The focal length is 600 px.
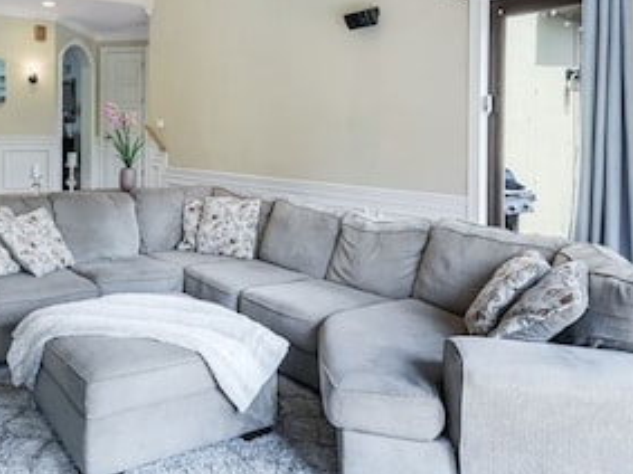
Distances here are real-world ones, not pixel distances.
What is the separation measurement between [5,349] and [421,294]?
221 cm

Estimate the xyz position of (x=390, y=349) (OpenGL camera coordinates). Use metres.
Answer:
(0.25, -0.42, -2.56)

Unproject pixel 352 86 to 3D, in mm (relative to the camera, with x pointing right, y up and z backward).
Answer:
(247, 1187, -4682)

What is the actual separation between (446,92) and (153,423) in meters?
2.93

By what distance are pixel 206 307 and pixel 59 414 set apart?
810mm

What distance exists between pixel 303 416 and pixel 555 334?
1.14 meters

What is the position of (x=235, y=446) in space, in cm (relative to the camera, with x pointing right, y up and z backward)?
(-36, -84, -260)

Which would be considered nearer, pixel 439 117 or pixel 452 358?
pixel 452 358

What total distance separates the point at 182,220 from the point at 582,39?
2727 mm

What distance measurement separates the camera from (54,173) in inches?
298

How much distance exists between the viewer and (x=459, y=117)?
13.6ft

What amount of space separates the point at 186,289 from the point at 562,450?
2.20 m

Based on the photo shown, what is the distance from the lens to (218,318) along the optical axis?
2.69 meters

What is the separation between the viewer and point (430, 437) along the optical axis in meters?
2.29

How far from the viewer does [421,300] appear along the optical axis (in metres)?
3.33

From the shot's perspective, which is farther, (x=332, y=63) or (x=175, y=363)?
(x=332, y=63)

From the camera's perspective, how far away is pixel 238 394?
2452 mm

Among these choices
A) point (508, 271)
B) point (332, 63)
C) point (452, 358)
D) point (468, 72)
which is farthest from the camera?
point (332, 63)

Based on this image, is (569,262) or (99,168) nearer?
(569,262)

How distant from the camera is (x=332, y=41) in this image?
4791 mm

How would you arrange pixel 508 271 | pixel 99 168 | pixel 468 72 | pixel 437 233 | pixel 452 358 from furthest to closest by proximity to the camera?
1. pixel 99 168
2. pixel 468 72
3. pixel 437 233
4. pixel 508 271
5. pixel 452 358

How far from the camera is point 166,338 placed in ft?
7.88

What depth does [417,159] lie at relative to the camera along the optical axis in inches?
173
